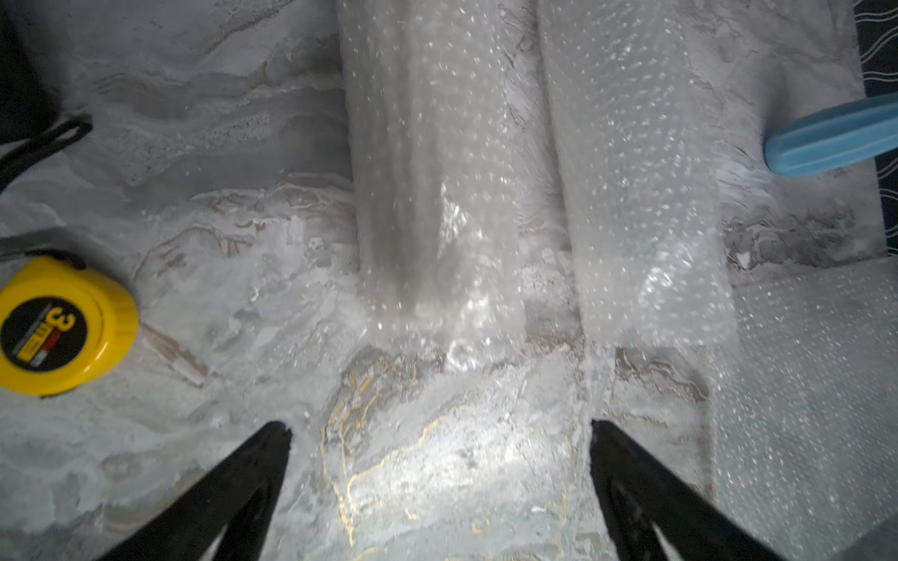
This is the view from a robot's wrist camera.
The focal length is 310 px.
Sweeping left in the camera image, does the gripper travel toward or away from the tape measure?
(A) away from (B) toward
(B) toward
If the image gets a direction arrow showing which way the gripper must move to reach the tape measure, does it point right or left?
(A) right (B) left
(B) left
